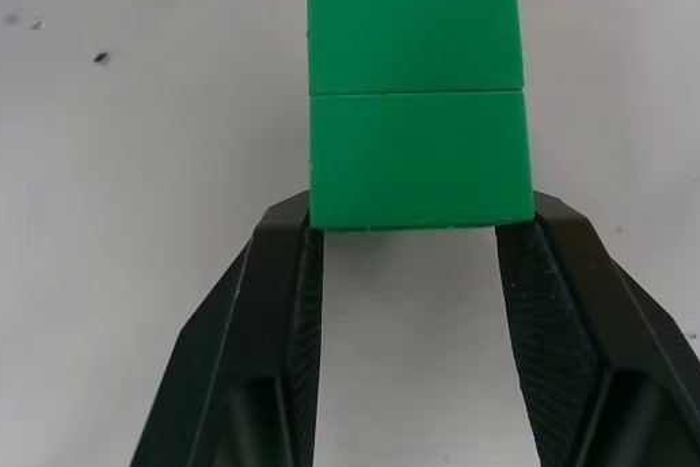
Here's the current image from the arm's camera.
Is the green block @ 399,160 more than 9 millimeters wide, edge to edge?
yes
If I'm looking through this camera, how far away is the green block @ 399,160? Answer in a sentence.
The green block @ 399,160 appears at a camera distance of 7.8 centimeters.
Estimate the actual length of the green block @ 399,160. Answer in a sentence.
The true length of the green block @ 399,160, not its pixel size, is 3.1 centimeters.
